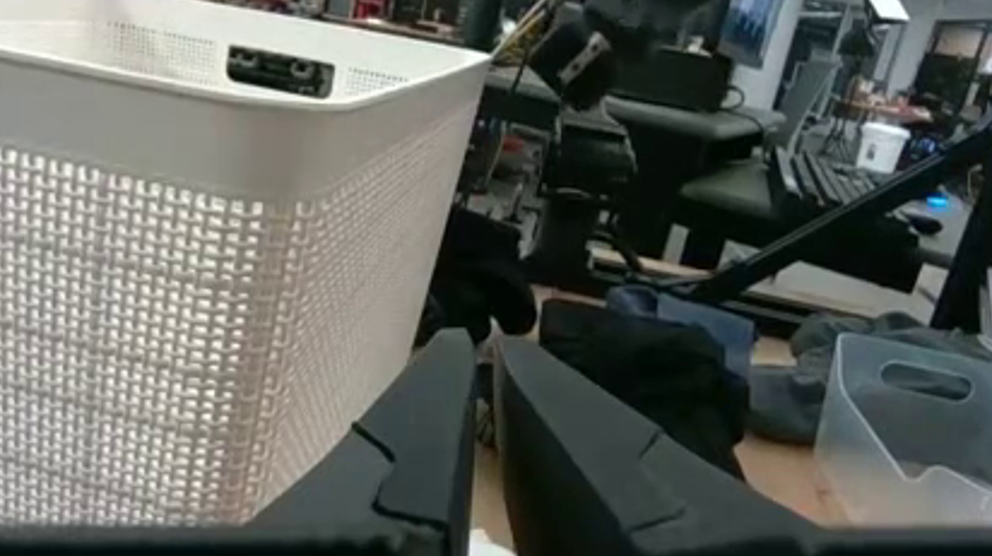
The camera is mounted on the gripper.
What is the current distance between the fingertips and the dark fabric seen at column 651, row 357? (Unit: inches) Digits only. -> 15.8
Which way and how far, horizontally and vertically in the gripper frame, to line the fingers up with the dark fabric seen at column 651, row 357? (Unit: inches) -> 5.3 to the right, 7.2 down
